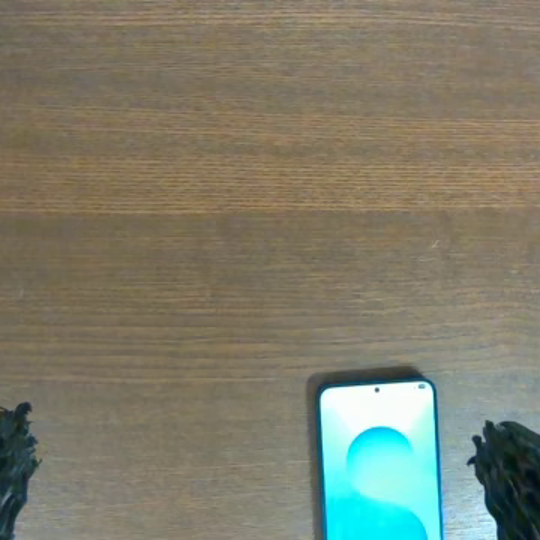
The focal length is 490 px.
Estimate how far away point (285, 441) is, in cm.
30.5
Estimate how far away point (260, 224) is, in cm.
30.7
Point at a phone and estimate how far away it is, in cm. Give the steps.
Position in the image: (378, 456)
Opposite edges: (320, 463), (438, 458)
Span in pixels = sqrt((438 - 320)^2 + (463 - 458)^2) = 118 px
Real span ≈ 7.4 cm
Depth = focal length * real span / span in pixels = 490 * 7.4 / 118 = 30.7 cm
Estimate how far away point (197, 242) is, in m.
0.30
